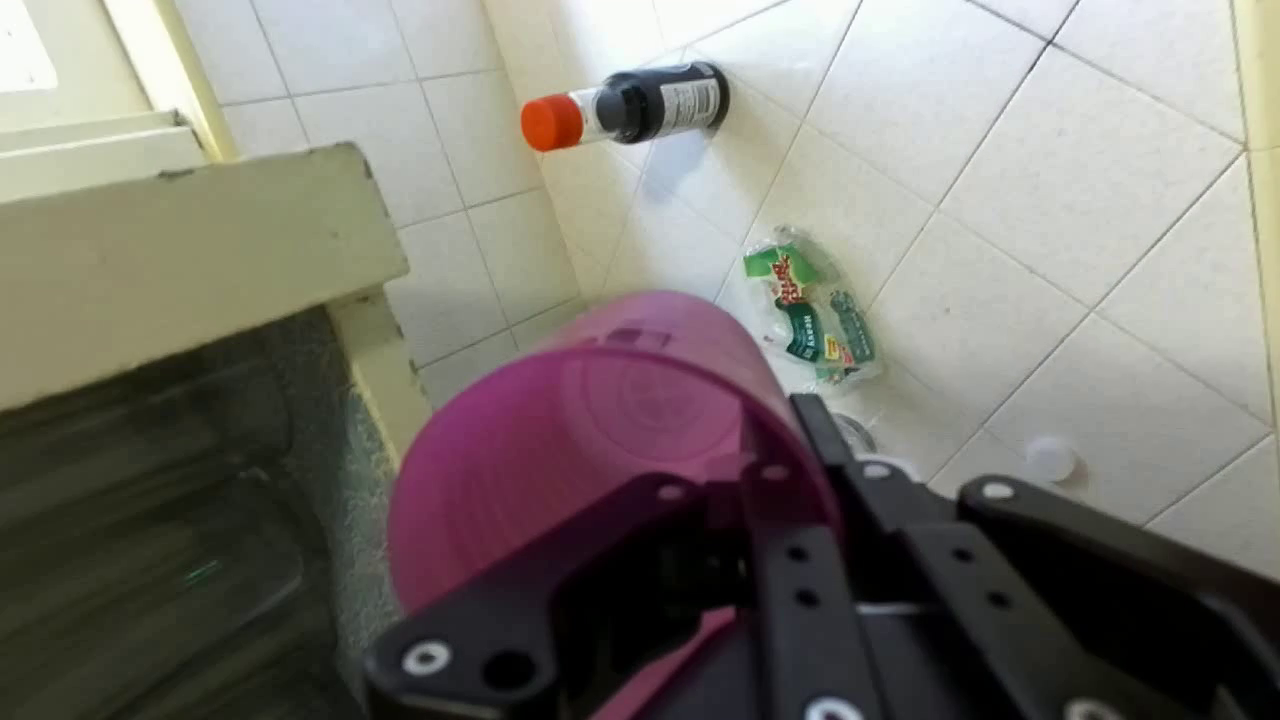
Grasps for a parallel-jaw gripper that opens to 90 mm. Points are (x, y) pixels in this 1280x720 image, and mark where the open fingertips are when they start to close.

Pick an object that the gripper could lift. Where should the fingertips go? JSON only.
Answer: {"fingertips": [[573, 73], [592, 160]]}

